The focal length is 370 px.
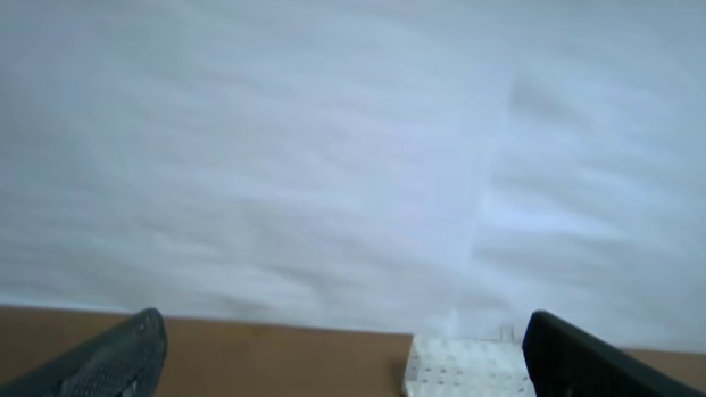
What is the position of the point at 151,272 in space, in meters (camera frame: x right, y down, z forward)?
(-0.332, 0.122, 0.595)

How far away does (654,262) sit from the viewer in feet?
2.199

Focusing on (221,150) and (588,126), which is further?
(588,126)

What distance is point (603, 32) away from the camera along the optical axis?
1.790 ft

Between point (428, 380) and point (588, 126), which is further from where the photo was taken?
point (588, 126)

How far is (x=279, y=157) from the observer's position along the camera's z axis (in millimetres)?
557

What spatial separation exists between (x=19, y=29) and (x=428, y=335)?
77.2 centimetres

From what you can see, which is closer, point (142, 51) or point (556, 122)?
point (142, 51)

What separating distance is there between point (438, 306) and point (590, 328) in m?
0.305

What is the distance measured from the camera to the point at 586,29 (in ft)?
1.778

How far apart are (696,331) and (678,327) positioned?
4.1 cm

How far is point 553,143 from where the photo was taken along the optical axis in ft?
1.932

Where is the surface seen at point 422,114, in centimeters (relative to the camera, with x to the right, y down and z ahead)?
(10.4, -12.6, 55.7)

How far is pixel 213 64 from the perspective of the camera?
0.510 m

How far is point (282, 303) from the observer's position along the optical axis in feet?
2.064

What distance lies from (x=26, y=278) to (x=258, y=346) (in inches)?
15.59

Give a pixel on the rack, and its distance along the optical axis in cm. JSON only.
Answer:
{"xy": [470, 369], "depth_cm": 47.3}

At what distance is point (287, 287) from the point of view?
621mm
